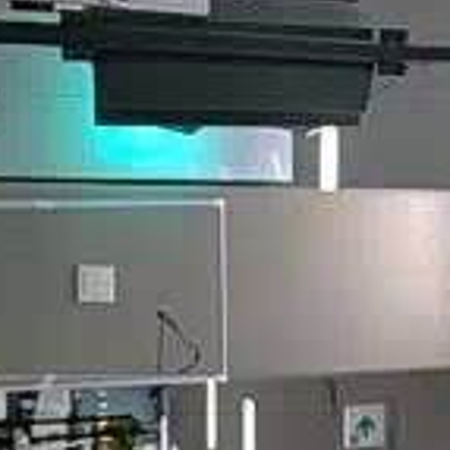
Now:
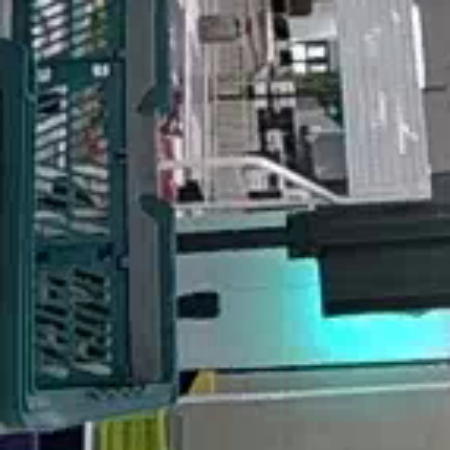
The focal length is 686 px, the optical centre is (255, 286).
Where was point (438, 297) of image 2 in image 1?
[208, 113]
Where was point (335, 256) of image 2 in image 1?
[110, 61]
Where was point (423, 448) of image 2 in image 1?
[184, 260]
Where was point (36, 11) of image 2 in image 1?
out of view
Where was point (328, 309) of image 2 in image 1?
[102, 117]
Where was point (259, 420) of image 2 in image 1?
[26, 228]
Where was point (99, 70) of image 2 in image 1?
out of view
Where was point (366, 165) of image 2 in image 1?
out of view
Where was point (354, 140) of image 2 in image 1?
out of view
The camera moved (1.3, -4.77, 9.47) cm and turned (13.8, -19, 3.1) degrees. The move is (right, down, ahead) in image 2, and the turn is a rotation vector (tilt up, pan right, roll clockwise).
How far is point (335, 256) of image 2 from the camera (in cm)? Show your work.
Match in image 1: (110, 61)
Lens distortion: small
Corrected for the turn = (110, 61) rotated by (-13.8, 19, -3.1) degrees = (335, 239)
Shift in y = 239 - 256 = -17 px
Pixels from centre = 239 - 286 = -47 px
Depth = (focal length * move down - pixels from centre * move ahead) / shift = (686 * (-4.77) - (-47) * 9.47) / (-17) = (-3272.22 - (-445.09)) / (-17) = -2827.13 / (-17) = 166.3 cm
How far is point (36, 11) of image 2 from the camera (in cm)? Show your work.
Match in image 1: out of view, so can't triangulate
Depth by eye ~ 63.9 cm
